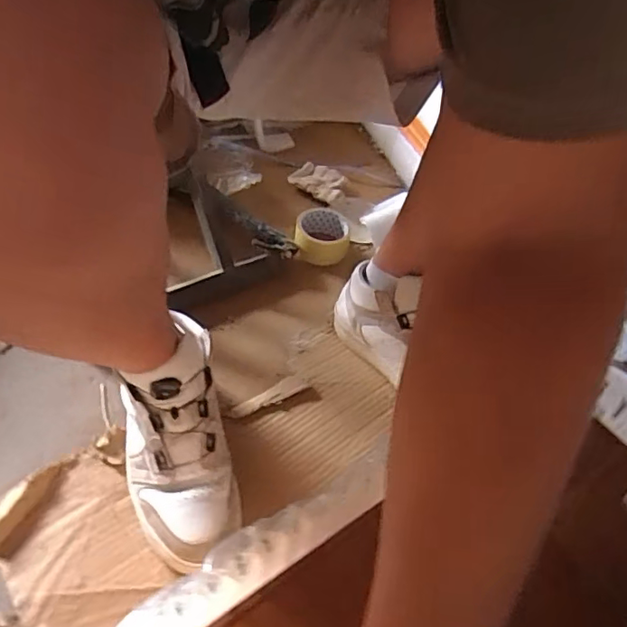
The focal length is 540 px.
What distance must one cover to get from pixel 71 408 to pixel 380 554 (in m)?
0.496

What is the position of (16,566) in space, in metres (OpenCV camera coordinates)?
(-0.283, 0.241, 0.519)

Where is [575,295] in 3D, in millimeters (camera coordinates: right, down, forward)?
(119, -8, 248)

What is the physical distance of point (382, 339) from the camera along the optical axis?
69.4 centimetres

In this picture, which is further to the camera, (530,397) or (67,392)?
(67,392)

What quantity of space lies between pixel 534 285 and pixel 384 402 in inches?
18.94

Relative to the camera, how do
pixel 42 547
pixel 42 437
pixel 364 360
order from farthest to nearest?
1. pixel 364 360
2. pixel 42 437
3. pixel 42 547

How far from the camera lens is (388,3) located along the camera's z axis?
45.9 cm

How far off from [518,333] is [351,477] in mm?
423

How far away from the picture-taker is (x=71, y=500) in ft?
1.872

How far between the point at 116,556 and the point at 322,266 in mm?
507

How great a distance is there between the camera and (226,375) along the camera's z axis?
69.2cm

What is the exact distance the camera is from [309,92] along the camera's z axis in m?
0.519

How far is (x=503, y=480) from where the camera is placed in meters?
0.248

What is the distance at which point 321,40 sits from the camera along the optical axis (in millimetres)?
490

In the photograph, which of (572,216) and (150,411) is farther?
(150,411)

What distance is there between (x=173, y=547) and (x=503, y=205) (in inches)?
17.05

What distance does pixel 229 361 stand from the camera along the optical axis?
71.6cm

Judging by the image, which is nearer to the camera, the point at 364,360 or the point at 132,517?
the point at 132,517

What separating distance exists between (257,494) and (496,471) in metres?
0.400

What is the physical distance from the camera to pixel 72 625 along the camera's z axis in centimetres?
49.1

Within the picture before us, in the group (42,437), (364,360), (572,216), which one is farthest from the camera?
(364,360)

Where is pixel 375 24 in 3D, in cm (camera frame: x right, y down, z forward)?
(5.4, -25.2, 47.6)
